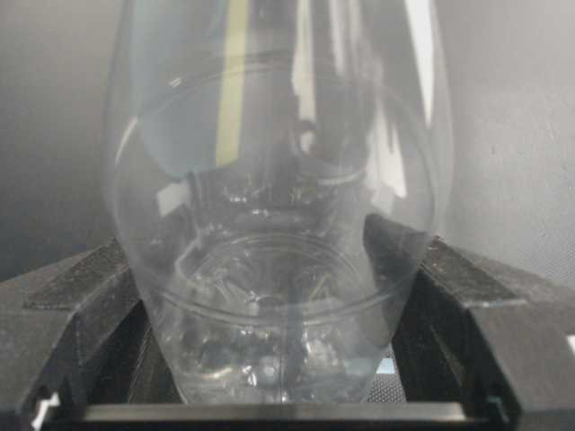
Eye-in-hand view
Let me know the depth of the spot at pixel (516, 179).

211 mm

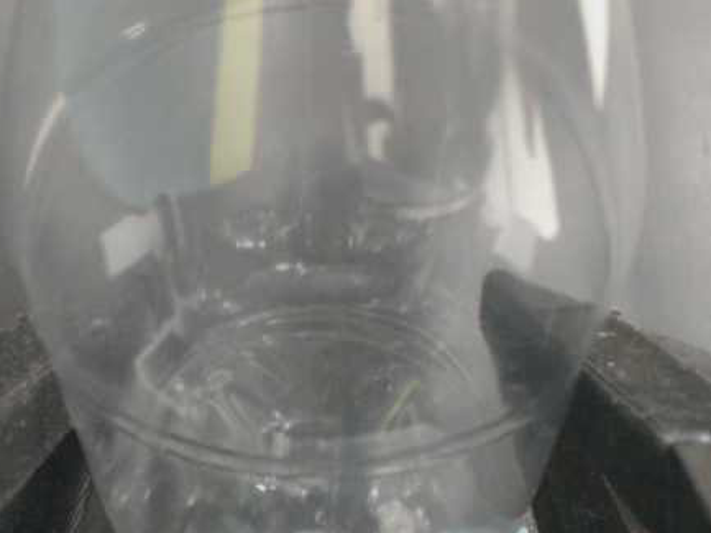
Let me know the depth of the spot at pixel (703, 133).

200 mm

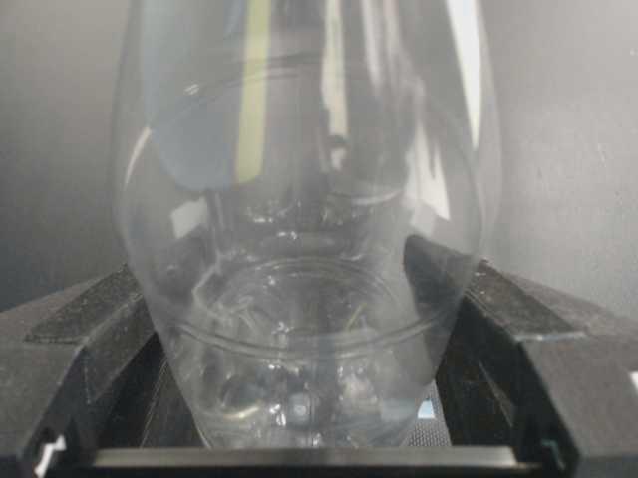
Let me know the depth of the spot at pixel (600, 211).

187 mm

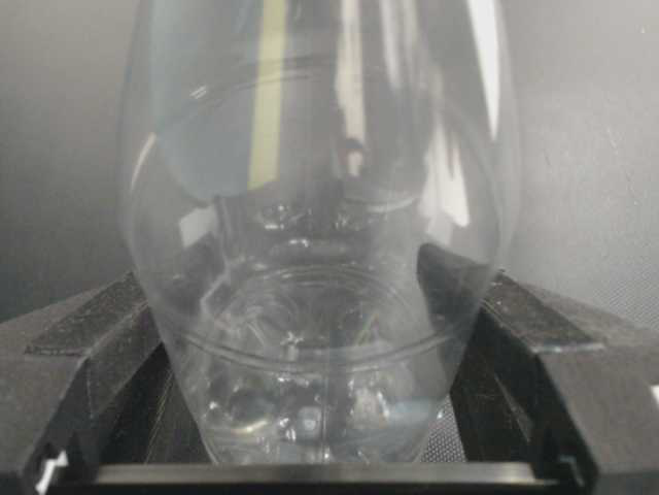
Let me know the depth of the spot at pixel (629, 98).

206 mm

